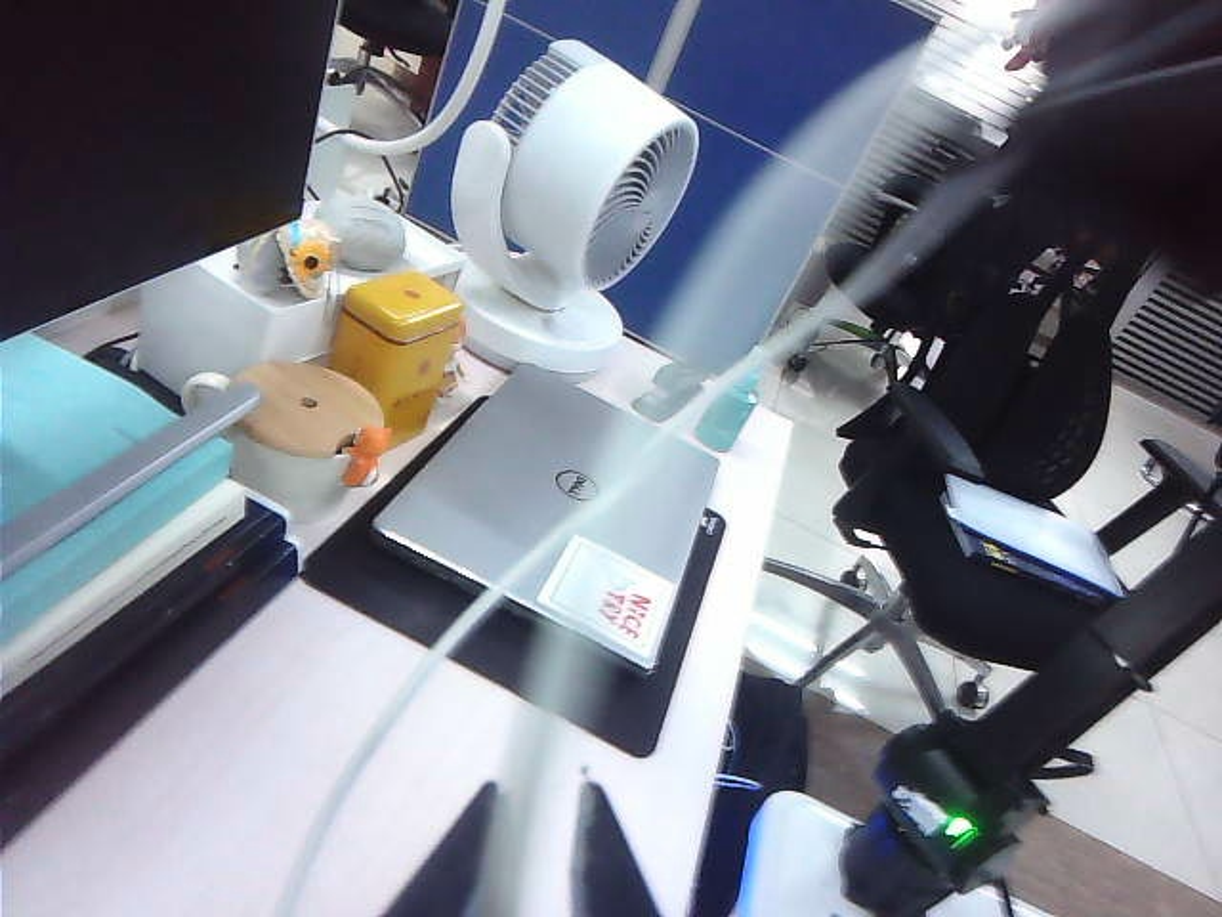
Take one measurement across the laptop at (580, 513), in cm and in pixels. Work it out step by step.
True size ≈ 22.6 cm
Opposite edges: (442, 448), (687, 564)
Size in the image = √((687 - 442)² + (564 - 448)²) = 271 px
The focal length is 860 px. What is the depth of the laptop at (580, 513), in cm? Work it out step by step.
Distance from the camera = focal length × true size / size in the image = 860 × 22.6 / 271 = 71.7 cm
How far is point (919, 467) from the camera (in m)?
1.556
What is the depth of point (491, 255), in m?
0.868
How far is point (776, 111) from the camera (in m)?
2.498
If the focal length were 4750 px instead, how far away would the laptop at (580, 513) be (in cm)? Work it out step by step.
Distance from the camera = focal length × true size / size in the image = 4750 × 22.6 / 271 = 396.1 cm
